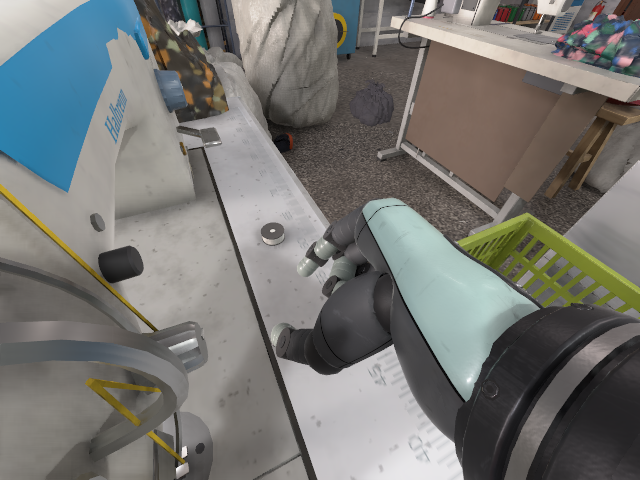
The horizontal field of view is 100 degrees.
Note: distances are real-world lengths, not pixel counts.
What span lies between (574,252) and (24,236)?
0.652m

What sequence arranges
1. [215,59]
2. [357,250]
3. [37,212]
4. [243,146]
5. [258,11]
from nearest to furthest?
[37,212], [357,250], [243,146], [215,59], [258,11]

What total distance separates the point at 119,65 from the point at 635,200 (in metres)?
0.914

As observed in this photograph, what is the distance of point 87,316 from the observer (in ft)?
0.258

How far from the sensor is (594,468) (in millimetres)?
41

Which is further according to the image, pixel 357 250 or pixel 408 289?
pixel 357 250

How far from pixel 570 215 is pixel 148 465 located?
2.045 meters

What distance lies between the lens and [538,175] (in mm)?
1087

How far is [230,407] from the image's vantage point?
0.190m

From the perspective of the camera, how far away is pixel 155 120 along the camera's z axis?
25.0 centimetres

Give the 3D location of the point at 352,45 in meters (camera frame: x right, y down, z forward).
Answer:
(0.413, -2.471, 3.401)

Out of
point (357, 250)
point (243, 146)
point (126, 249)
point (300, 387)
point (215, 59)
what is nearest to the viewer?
point (126, 249)

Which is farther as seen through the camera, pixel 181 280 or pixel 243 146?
pixel 243 146

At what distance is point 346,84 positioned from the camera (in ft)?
9.502

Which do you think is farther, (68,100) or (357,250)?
(357,250)

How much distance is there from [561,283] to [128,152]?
40.73 inches

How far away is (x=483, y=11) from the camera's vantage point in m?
1.185

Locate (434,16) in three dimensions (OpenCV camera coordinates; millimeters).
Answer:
(593, -1157, 1386)

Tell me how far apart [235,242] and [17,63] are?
21.9cm

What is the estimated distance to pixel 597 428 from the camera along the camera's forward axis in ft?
0.140

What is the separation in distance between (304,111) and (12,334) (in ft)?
7.187

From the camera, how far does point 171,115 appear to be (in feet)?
1.056

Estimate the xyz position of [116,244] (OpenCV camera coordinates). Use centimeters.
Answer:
(-22.1, 0.5, 29.1)
